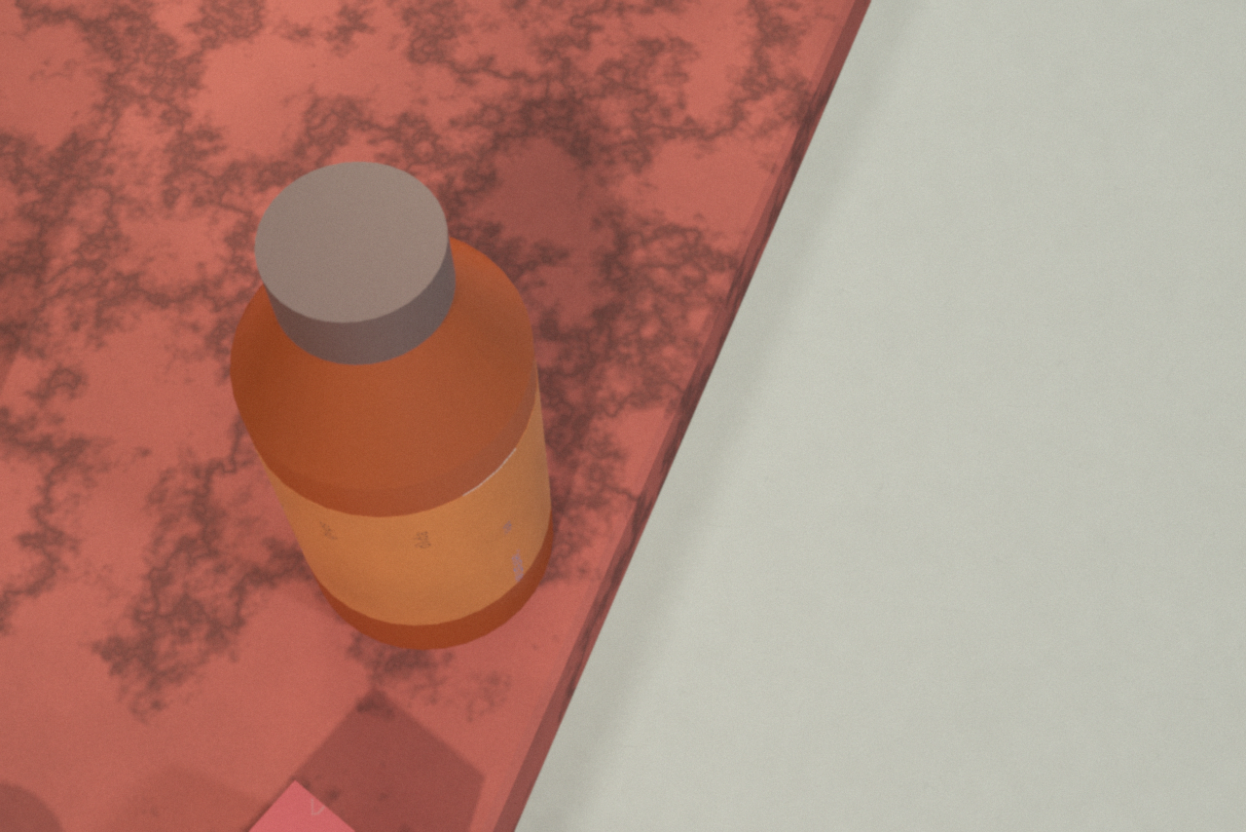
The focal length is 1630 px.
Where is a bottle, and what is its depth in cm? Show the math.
Pixel: (395, 408)
Opposite edges: (262, 465), (532, 341)
Apparent size = sqrt((532 - 262)^2 + (465 - 341)^2) = 297 px
Actual size: about 5.1 cm
Distance from the camera = focal length * actual size / apparent size = 1630 * 5.1 / 297 = 28.0 cm
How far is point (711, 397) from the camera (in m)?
1.308
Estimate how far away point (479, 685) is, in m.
0.338
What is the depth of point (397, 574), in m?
0.304
